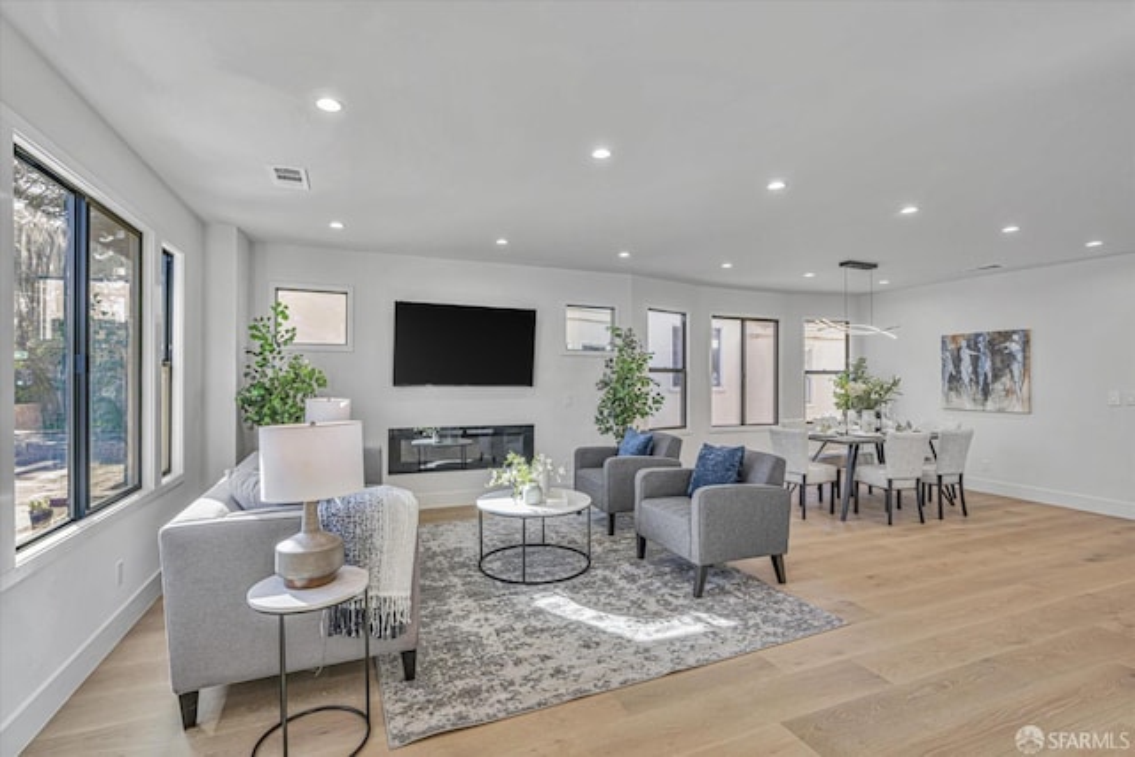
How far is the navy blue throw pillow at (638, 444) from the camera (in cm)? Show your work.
Opposite edges: (618, 444), (653, 444)
Real span ≈ 32.7 cm
Apparent span = 653 - 618 = 35 px
Focal length ≈ 570 px
Depth = focal length · real span / apparent span = 570 · 32.7 / 35 = 532.5 cm
